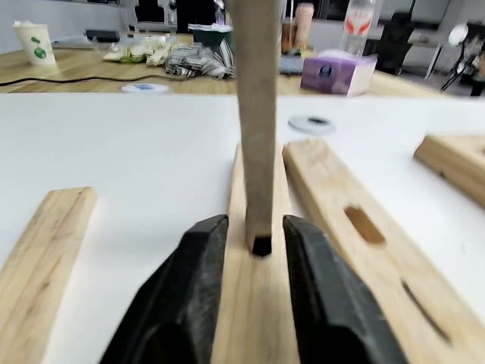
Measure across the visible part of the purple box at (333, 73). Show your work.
Actual span ~ 14.4 cm
Edges: (303, 70), (371, 77)
Span in pixels = sqrt((371 - 303)**2 + (77 - 70)**2) = 68 px
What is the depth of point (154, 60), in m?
0.56
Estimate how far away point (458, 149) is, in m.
0.19
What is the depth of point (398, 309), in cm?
8.8
